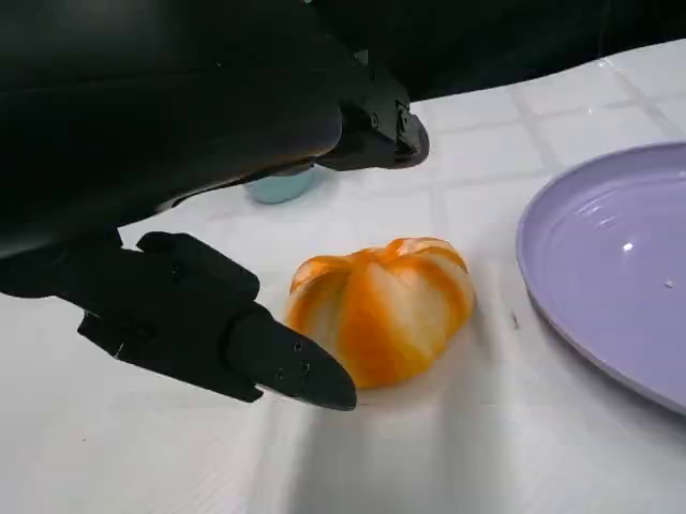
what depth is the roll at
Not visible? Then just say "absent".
19.5 centimetres
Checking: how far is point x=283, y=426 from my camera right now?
21.3 centimetres
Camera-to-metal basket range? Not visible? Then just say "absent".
absent
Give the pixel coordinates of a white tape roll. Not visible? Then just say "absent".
absent
